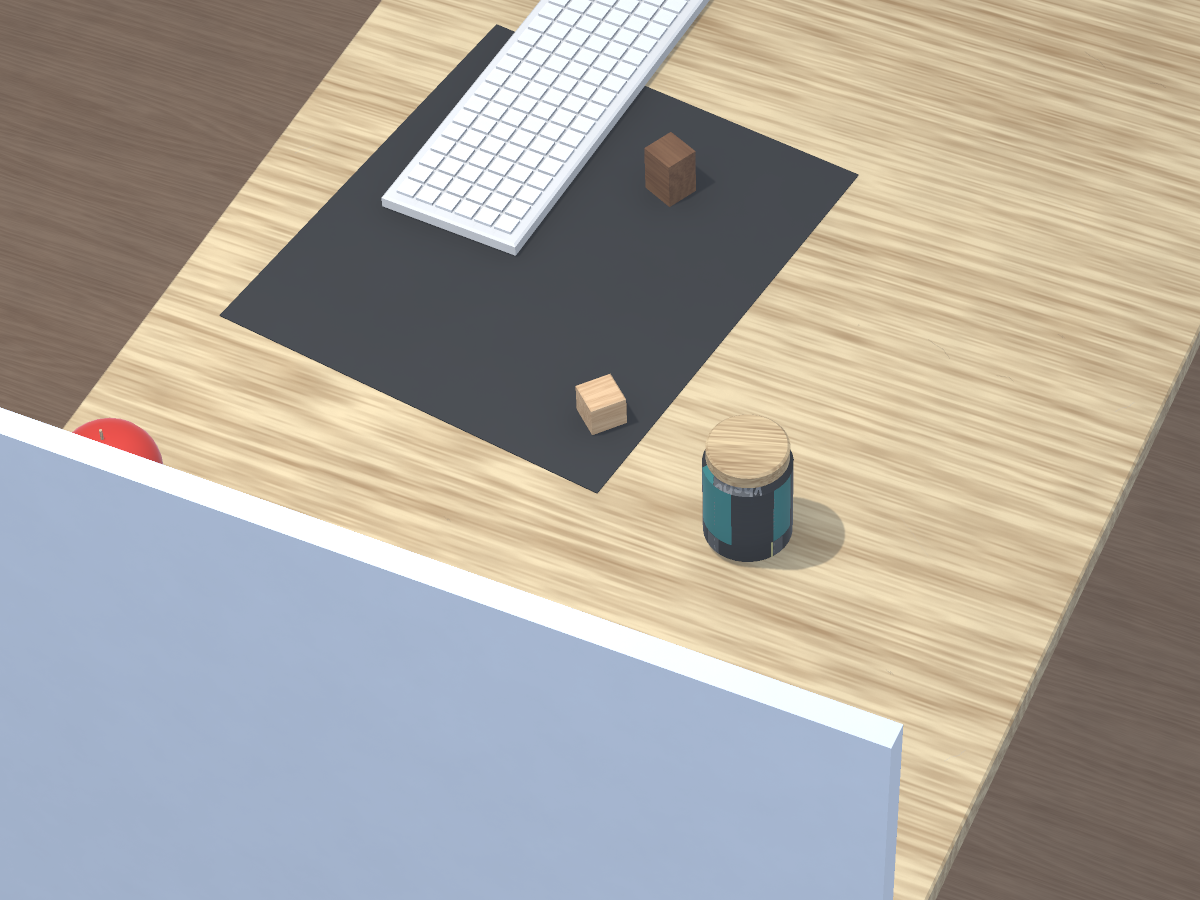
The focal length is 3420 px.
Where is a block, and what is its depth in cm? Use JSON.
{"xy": [670, 169], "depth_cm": 286.6}
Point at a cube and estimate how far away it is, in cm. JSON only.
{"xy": [601, 404], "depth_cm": 271.5}
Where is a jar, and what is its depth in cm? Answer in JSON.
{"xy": [747, 488], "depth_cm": 257.9}
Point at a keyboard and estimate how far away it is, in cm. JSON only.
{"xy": [537, 116], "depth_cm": 295.3}
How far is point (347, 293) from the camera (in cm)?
284.5
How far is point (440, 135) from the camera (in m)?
2.94
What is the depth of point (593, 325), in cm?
281.2
